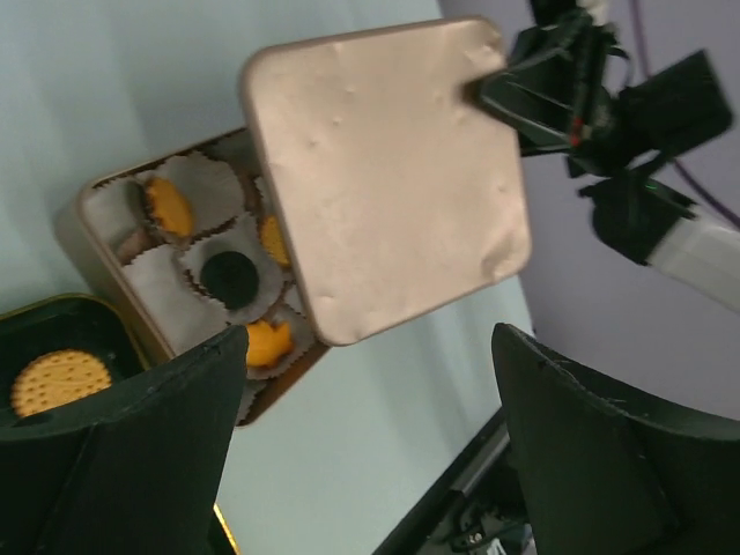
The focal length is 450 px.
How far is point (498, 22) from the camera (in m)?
0.718
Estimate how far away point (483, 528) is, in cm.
55.6
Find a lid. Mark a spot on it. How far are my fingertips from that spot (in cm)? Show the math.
Where the fingertips would meet: pixel (368, 334), depth: about 14.9 cm
Lid: pixel (394, 179), depth: about 26.4 cm
Ahead = object depth - fingertip depth = 26.4 - 14.9 = 11.5 cm
Right of the fingertips: about 1.4 cm
Down from the fingertips: about -7.7 cm
Total distance = sqrt(ahead^2 + right^2 + down^2) = sqrt(11.5^2 + 1.4^2 + (-7.7)^2) = 13.9 cm
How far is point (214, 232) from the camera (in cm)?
35.2
